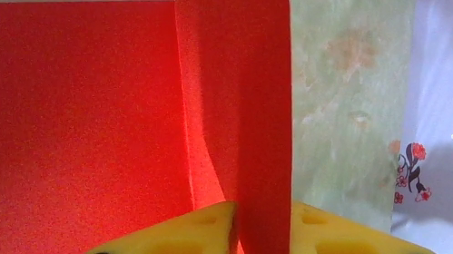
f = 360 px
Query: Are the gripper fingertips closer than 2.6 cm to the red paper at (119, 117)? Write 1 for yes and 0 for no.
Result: 0
